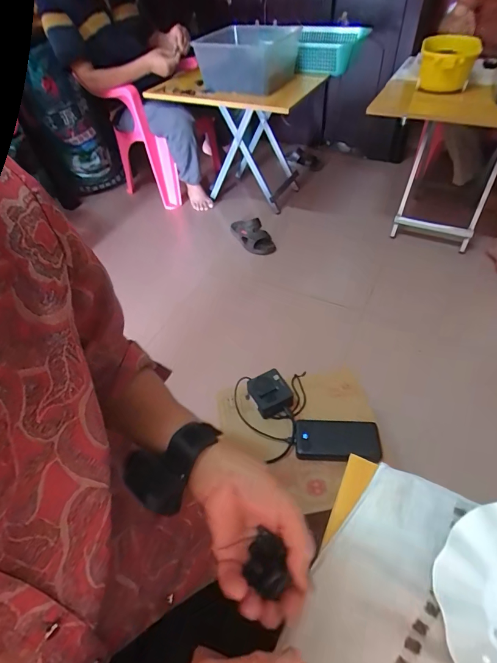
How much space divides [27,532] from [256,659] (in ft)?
0.576

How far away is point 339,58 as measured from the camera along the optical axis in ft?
4.039

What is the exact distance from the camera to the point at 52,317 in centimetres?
22.2

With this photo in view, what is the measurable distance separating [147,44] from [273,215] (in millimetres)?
796

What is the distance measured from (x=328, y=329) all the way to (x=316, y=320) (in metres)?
0.076

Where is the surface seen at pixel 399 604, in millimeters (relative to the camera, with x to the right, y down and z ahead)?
(133, 240, 311)

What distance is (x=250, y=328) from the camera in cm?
190.1

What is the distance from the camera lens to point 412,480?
374mm

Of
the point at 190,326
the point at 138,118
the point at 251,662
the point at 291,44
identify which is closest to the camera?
the point at 251,662

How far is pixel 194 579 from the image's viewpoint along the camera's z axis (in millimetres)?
404

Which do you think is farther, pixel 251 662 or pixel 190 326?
pixel 190 326

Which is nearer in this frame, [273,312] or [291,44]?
[291,44]

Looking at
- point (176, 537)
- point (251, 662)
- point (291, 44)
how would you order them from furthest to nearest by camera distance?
1. point (291, 44)
2. point (176, 537)
3. point (251, 662)

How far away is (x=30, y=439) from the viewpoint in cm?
23.9

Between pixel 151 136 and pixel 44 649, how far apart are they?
1585 millimetres

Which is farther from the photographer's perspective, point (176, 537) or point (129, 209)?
point (129, 209)

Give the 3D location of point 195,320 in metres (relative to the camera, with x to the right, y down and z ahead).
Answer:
(-0.293, -0.059, 1.959)

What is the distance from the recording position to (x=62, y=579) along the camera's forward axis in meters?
0.264

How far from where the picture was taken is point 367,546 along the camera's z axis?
340 millimetres

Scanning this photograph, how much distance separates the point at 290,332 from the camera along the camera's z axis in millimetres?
1830

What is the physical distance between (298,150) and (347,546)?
1976 millimetres

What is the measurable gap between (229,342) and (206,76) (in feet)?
3.937

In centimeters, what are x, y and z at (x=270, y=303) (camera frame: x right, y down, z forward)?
(11.4, -14.5, 180.3)
